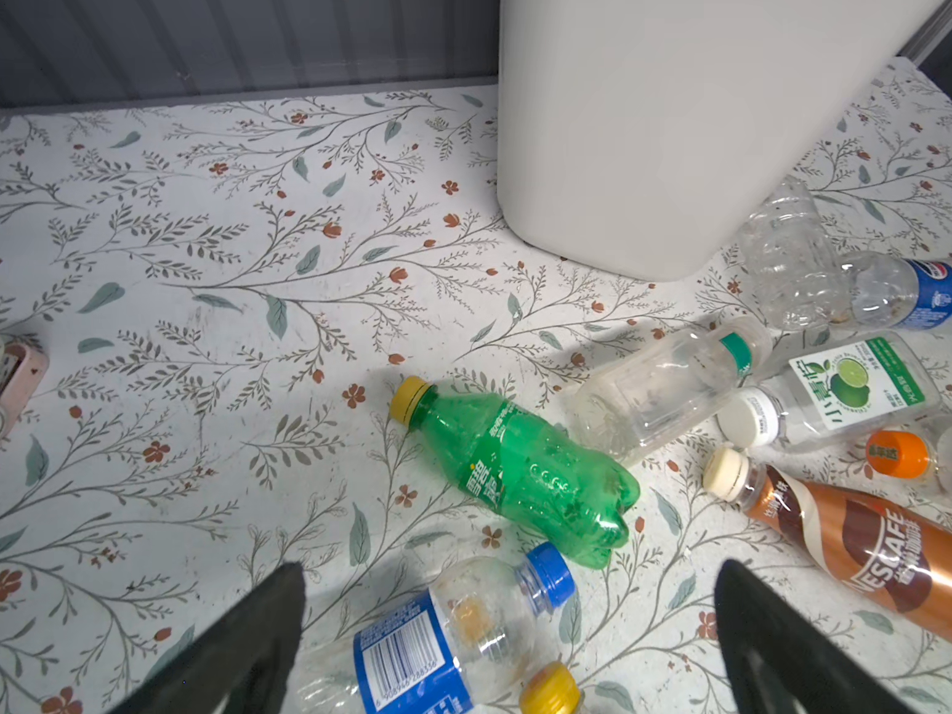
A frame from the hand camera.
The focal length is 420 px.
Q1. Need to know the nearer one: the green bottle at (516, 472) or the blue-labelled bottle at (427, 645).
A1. blue-labelled bottle

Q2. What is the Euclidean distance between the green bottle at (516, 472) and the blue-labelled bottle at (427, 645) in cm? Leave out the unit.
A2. 8.8

